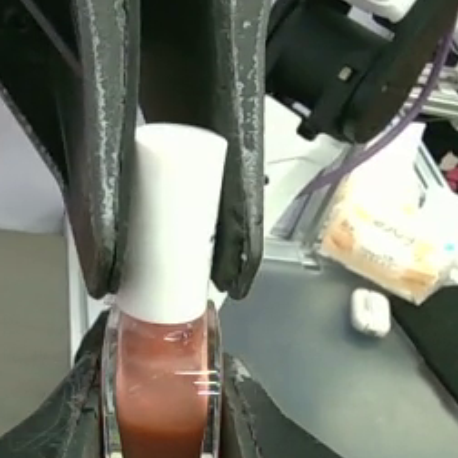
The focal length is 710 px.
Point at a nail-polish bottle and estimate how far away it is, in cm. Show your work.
Position in the image: (162, 344)
Opposite edges: (108, 324), (217, 326)
Size in pixels = sqrt((217 - 108)^2 + (326 - 324)^2) = 109 px
Real size ≈ 1.9 cm
Depth = focal length * real size / size in pixels = 710 * 1.9 / 109 = 12.4 cm
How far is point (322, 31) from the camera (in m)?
0.447
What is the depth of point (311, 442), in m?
0.098
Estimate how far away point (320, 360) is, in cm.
77.0
